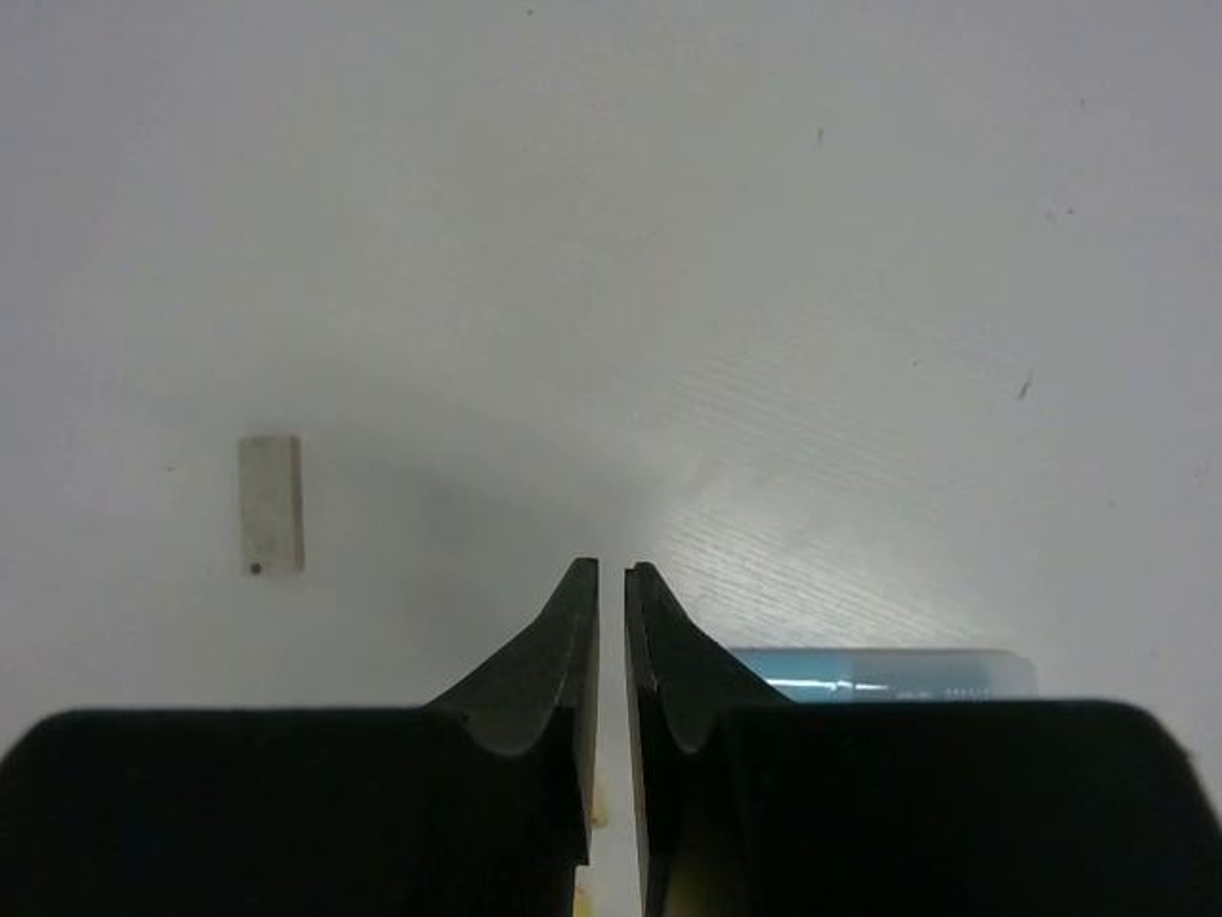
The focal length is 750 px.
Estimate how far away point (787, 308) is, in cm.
30.4
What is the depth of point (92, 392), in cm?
30.0
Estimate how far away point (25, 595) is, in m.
0.293
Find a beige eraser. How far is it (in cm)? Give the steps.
Pixel: (270, 459)
Endpoints: (268, 436), (272, 574)
Span in the image = sqrt((272 - 268)^2 + (574 - 436)^2) = 138 px
Real span: about 5.4 cm
Distance from the camera = focal length * real span / span in the image = 750 * 5.4 / 138 = 29.3 cm
